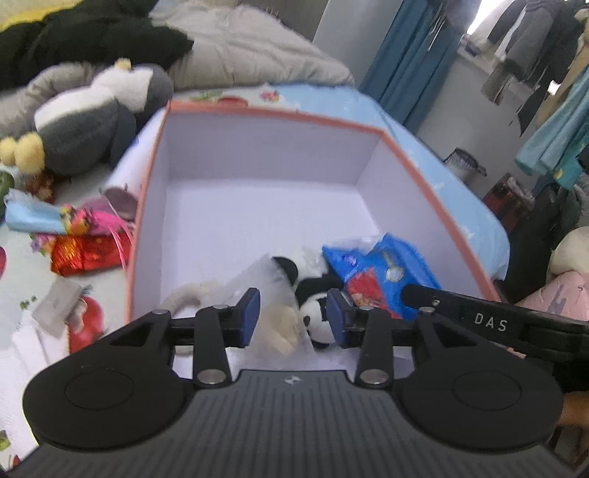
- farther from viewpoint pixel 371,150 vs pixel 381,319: pixel 371,150
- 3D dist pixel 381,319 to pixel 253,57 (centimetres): 72.6
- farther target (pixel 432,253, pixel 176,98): pixel 176,98
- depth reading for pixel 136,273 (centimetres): 14.9
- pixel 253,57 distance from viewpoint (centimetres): 61.2
